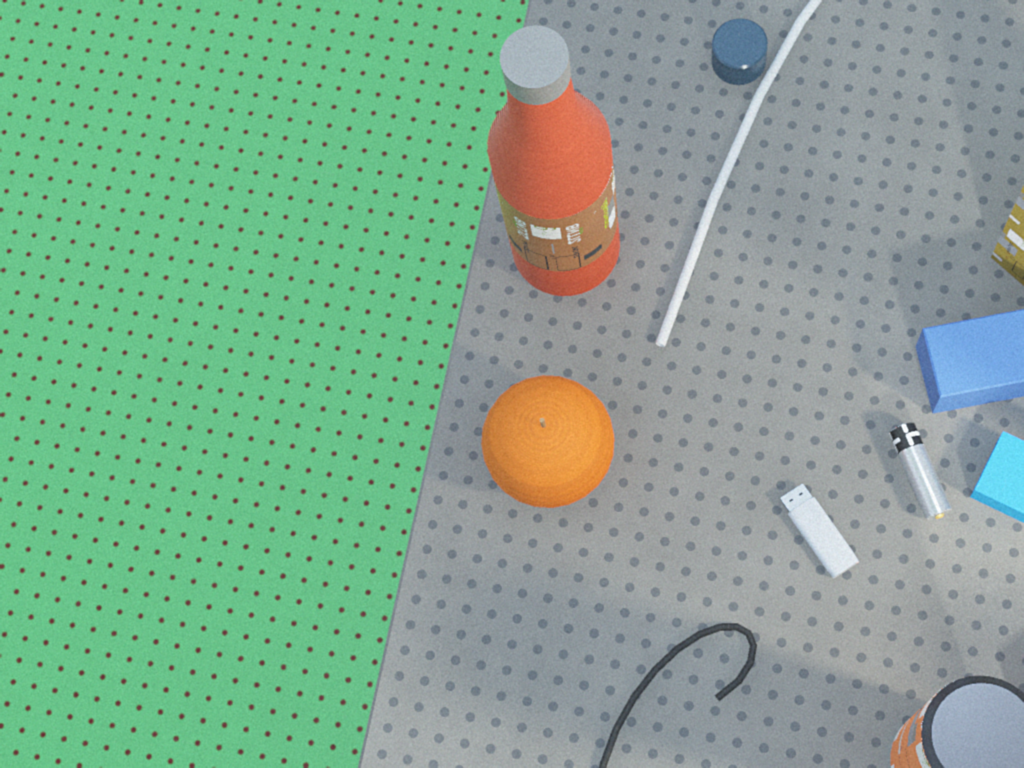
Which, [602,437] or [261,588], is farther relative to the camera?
[261,588]

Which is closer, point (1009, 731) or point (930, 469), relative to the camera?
point (1009, 731)

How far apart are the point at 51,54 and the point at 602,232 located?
3.467ft

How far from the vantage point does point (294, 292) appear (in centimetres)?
175.5

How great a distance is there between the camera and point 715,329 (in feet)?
3.31

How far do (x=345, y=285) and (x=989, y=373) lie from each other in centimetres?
89.9

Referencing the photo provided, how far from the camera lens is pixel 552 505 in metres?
0.95

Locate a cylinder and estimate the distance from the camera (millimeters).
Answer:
(739, 51), 1028 millimeters

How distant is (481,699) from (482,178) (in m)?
0.89

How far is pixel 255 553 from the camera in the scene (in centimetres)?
168.6

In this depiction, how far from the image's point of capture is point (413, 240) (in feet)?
5.77

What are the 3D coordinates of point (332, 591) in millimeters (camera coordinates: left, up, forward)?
(161, -187, 1670)

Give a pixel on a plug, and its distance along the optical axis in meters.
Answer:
(819, 531), 0.964 meters

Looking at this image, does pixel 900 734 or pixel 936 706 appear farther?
pixel 900 734

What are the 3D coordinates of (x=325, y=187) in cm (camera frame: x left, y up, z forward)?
(17.9, 18.9, 178.3)

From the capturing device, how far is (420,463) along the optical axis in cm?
169.7

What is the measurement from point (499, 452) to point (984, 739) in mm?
279

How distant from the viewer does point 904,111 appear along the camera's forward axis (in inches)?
40.71

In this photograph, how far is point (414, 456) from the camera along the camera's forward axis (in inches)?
66.89
